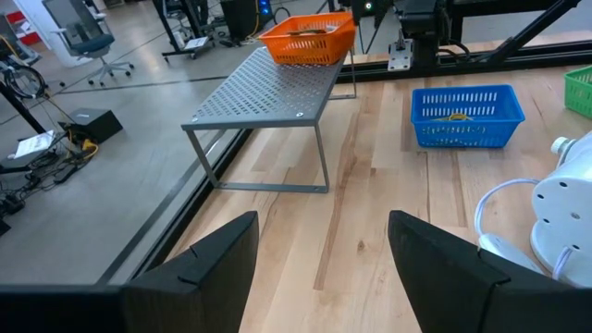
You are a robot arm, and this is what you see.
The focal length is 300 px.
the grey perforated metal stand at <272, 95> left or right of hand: left
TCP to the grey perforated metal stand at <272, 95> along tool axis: 38.1 centimeters
